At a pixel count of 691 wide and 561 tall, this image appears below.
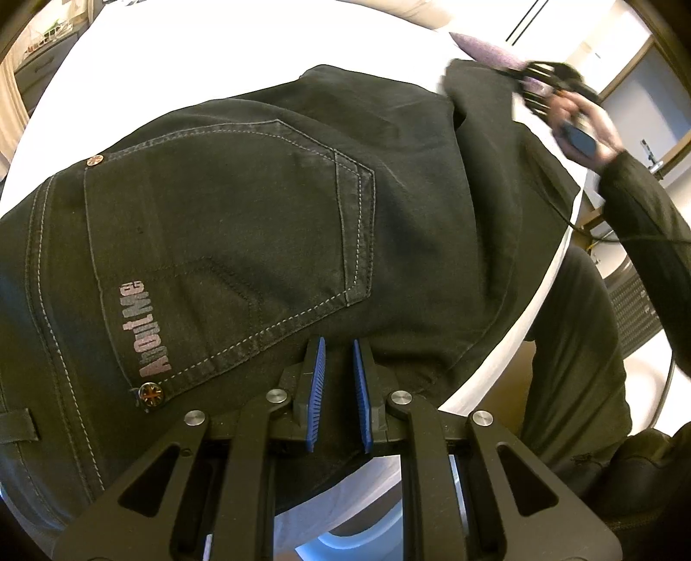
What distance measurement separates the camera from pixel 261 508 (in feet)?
0.13

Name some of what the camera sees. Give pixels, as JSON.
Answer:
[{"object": "pants", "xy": [259, 207]}, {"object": "back pocket", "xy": [225, 242]}]
